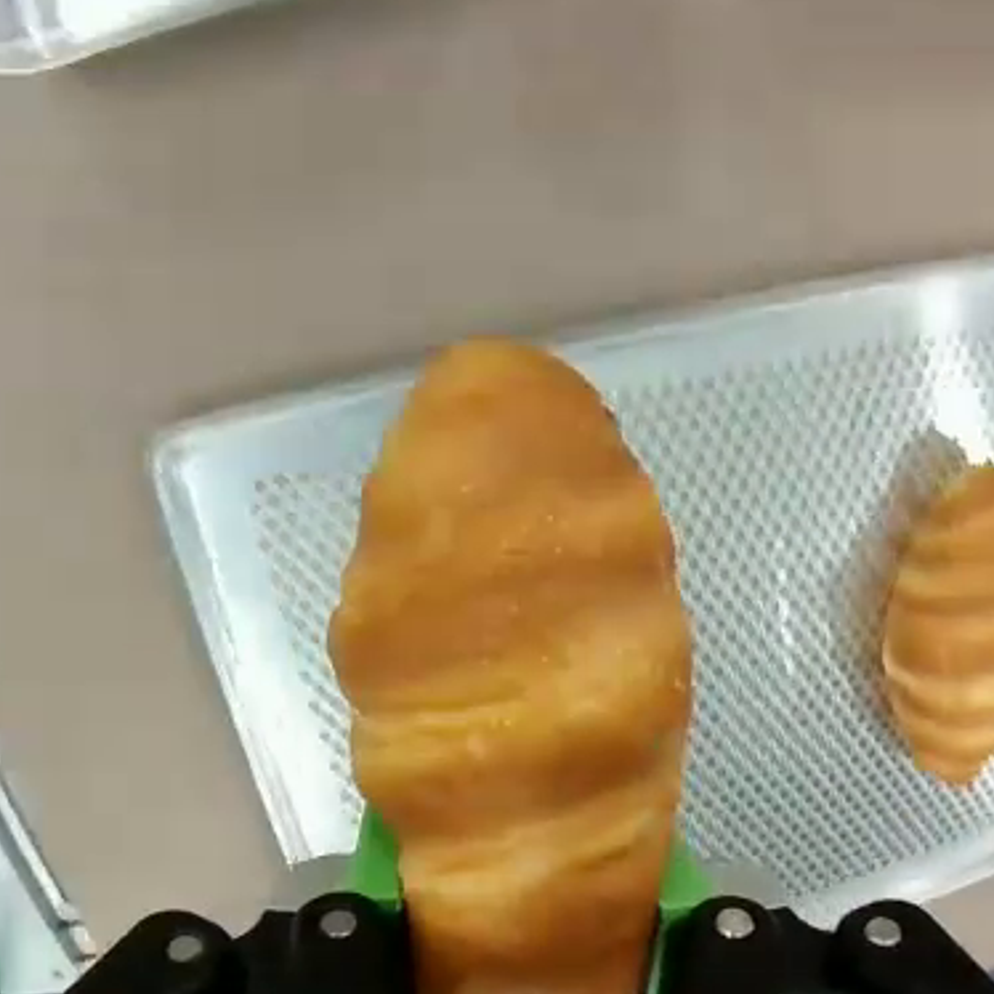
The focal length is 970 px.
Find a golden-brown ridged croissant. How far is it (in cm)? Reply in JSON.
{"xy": [511, 649], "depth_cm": 10.4}
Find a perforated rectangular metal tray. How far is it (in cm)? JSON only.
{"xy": [777, 410], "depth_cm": 35.9}
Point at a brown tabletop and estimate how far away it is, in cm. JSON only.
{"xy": [458, 144], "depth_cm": 31.5}
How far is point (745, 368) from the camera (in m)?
0.352
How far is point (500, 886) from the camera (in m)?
0.105
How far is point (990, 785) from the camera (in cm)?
44.0
